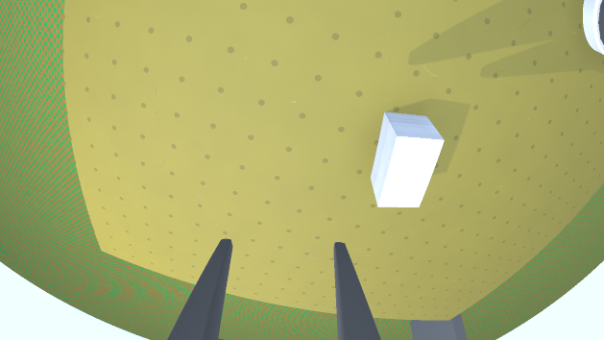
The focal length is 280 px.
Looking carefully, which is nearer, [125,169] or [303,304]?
[125,169]

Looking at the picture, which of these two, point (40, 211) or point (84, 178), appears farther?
point (40, 211)

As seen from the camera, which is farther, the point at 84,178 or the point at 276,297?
the point at 276,297

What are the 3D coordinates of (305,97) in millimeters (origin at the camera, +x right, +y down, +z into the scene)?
(3, -64, 239)

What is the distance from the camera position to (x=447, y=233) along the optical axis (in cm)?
35.2

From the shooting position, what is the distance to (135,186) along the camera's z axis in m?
0.312

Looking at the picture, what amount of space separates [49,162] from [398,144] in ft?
6.169

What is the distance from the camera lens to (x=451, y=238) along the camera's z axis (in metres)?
0.359

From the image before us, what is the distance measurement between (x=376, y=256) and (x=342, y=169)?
0.174m

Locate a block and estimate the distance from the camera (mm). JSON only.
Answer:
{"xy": [404, 159], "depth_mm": 223}

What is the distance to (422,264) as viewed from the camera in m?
0.399

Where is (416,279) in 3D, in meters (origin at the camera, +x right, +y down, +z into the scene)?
(0.199, 0.190, 0.427)

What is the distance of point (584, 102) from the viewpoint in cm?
21.1

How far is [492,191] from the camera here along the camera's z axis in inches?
11.89

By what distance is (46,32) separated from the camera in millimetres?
733

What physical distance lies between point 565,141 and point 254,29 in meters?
0.400

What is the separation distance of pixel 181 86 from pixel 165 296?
2433mm

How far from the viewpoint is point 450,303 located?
19.85 inches
